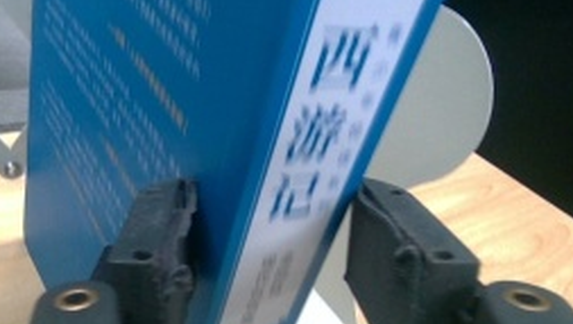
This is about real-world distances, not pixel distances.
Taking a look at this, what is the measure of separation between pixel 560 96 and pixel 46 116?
44.66 inches

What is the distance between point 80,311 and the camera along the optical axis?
61 mm

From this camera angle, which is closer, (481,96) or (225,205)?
(225,205)

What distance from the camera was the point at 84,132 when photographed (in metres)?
0.175

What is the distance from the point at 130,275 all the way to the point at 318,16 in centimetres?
5.7

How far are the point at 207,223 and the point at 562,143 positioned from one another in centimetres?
117.7

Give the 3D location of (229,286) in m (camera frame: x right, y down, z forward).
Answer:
(-0.011, 0.025, 0.095)

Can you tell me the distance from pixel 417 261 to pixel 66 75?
0.515 feet

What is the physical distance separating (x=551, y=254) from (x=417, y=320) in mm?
378

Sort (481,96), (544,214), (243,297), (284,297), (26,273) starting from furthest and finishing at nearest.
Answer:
(544,214) → (26,273) → (481,96) → (284,297) → (243,297)

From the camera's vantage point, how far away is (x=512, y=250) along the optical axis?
1.299 ft

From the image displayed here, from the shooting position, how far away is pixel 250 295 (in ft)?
0.327

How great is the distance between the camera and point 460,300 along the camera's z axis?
0.077 metres

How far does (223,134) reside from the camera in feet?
0.335

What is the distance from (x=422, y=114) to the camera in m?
0.226

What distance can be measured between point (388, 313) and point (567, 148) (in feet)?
3.816

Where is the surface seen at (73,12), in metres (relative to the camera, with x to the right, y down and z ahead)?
(-0.077, -0.054, 0.172)

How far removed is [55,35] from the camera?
187 millimetres

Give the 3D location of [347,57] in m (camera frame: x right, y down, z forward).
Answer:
(0.012, -0.020, 0.100)

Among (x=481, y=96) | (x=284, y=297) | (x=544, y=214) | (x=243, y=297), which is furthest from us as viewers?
(x=544, y=214)

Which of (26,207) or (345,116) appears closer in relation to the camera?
(345,116)

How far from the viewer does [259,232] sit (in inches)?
4.37
